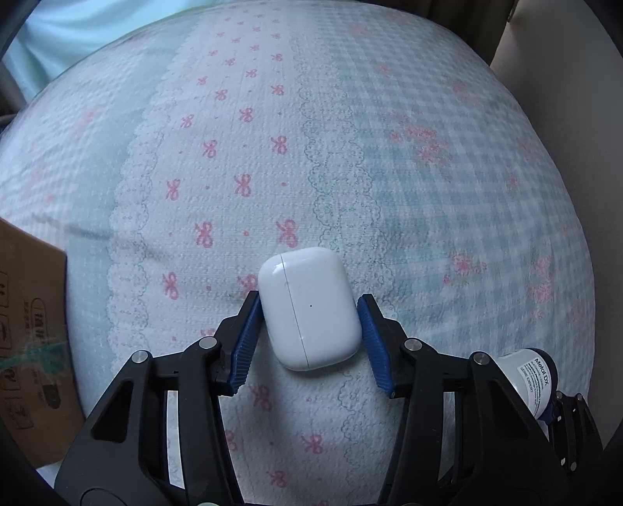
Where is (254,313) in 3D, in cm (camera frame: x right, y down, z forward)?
(-2.4, 3.1, 9.5)

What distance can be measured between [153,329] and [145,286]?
2.5cm

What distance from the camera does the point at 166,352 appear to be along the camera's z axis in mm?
102

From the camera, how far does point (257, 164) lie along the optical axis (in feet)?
0.45

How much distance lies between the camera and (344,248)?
12.5 cm

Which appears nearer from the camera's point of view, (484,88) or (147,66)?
(147,66)

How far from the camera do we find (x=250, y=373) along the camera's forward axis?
10.3cm

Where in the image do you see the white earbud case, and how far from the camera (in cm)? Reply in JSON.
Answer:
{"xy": [308, 308], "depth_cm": 9.9}

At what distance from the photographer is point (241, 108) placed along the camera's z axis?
0.502 feet

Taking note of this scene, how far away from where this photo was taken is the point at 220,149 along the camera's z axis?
14.1 cm

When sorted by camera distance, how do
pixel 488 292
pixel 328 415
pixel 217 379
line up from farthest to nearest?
pixel 488 292, pixel 328 415, pixel 217 379

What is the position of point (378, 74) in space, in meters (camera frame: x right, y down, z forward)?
(0.062, -0.152, 0.178)

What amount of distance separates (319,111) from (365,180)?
6.5cm

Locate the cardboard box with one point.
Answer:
(27,331)

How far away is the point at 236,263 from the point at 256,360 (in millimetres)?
51

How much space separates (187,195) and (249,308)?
3.17 inches

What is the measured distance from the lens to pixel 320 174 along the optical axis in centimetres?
13.8

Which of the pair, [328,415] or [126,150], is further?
[126,150]

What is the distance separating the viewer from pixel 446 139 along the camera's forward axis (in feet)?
0.51
